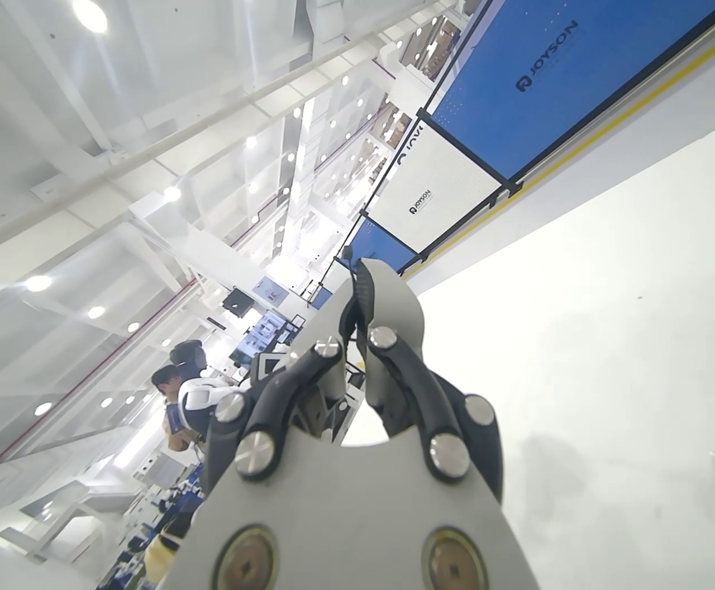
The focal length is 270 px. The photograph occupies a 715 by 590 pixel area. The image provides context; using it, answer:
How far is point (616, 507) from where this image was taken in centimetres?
17.5

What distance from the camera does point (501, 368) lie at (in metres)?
0.342

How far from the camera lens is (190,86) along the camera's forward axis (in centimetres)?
377.1

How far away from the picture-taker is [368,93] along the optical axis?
6.508 m

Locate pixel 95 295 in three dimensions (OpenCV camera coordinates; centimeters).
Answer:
(-444.3, 21.3, 410.8)

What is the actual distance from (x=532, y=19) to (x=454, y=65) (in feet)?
1.585

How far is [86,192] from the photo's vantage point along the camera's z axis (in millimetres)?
3230

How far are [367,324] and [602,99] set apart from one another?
2.428 meters

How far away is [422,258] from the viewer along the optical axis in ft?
10.527

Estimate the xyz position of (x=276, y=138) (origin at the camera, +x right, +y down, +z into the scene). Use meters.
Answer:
(-1.787, -3.045, 5.236)

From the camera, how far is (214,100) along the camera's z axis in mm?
4166

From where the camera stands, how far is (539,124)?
1823mm

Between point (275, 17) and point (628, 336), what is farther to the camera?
point (275, 17)

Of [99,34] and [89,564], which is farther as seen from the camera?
[89,564]

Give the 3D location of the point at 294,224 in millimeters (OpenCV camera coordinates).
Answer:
(-1761, -1554, 6627)

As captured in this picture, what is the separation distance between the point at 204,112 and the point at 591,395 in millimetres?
5679

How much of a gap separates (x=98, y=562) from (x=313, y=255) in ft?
21.215

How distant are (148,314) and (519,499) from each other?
6836 mm

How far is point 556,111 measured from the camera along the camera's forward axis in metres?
1.734

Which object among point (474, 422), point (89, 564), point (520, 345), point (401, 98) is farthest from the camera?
point (401, 98)

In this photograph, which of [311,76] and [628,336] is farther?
[311,76]

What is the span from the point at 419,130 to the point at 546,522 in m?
2.594

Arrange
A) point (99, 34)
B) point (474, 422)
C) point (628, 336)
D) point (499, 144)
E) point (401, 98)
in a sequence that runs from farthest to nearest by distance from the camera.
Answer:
1. point (401, 98)
2. point (99, 34)
3. point (499, 144)
4. point (628, 336)
5. point (474, 422)
